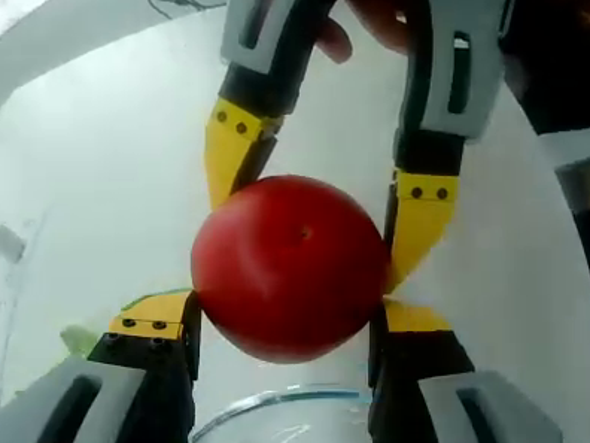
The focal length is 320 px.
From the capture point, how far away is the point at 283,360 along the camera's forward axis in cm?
10.8

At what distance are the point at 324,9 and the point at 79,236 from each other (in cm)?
33.4

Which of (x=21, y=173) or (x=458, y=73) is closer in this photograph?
(x=458, y=73)

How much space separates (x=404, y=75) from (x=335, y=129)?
11.0 cm

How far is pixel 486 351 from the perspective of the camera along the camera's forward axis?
17.4cm

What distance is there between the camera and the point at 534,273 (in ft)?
0.611

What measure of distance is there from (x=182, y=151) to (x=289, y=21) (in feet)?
0.853

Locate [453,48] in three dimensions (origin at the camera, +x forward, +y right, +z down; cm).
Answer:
(7.9, 5.1, -5.1)

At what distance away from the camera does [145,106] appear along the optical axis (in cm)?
38.1

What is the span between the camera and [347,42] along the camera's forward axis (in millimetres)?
115

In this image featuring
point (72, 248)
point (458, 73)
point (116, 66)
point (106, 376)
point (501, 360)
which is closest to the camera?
point (106, 376)

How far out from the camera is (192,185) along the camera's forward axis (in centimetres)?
29.3

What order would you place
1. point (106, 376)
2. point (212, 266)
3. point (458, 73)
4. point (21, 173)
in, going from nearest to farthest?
point (106, 376)
point (458, 73)
point (212, 266)
point (21, 173)

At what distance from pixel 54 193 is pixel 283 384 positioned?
37.6 cm

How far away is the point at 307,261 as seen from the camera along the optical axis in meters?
0.095

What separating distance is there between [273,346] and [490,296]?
17.3 centimetres

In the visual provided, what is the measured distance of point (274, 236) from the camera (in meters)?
0.098

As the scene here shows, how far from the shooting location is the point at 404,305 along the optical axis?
107mm

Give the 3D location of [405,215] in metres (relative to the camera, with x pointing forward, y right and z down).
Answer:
(0.106, 0.039, -0.001)

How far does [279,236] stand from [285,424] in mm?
158

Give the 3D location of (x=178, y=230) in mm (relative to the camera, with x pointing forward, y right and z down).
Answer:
(272, -105, 10)

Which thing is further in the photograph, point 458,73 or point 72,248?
point 72,248

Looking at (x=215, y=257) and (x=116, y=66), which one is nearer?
(x=215, y=257)
